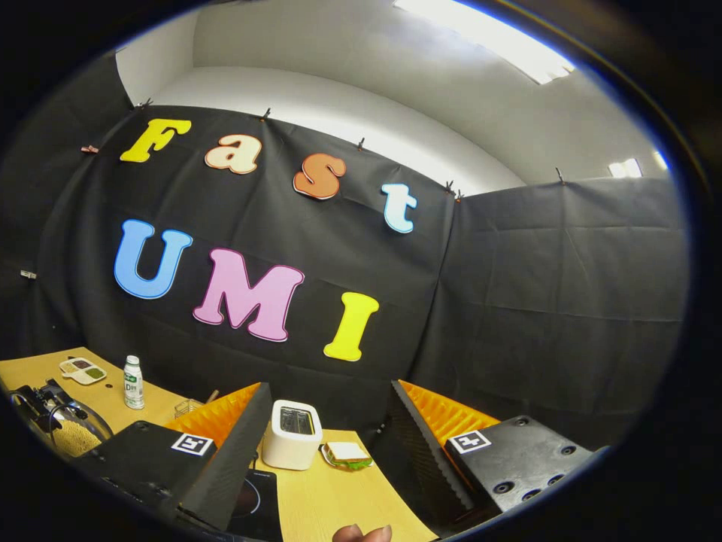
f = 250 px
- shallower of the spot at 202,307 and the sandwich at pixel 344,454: the sandwich at pixel 344,454
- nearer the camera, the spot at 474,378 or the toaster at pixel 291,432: the toaster at pixel 291,432
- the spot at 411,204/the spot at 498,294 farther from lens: the spot at 411,204
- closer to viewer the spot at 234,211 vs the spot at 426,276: the spot at 234,211
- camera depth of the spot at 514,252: 95.2 cm
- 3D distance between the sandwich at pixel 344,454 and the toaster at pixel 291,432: 19.1 cm
